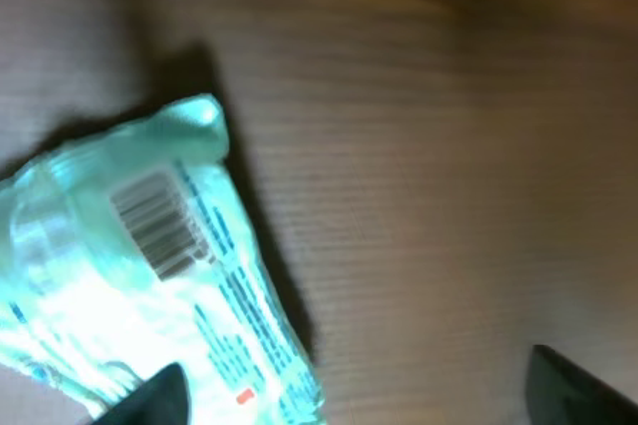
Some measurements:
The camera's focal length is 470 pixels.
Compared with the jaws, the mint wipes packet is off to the left.
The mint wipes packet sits 10.0 cm from the camera.
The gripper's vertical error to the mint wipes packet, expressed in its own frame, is 1.9 cm up.
